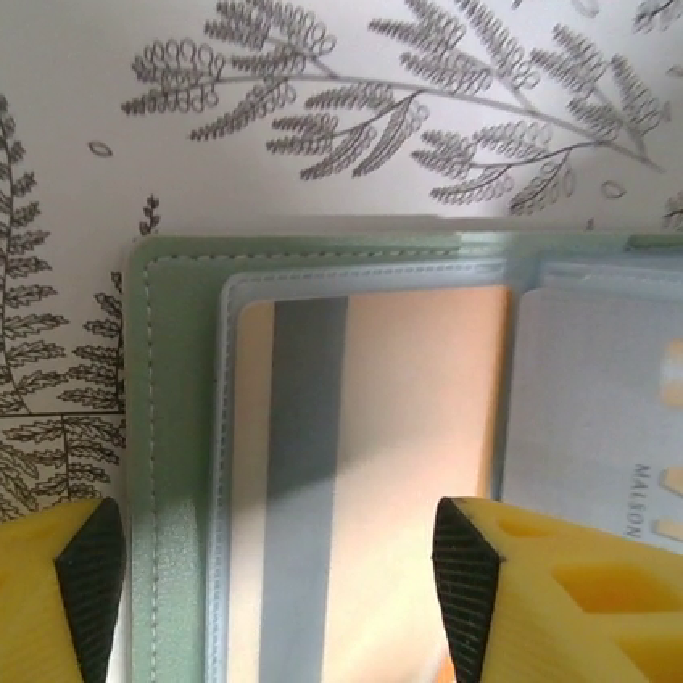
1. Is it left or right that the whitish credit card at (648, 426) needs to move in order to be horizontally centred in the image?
left
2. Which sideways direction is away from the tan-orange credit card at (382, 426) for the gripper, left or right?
left
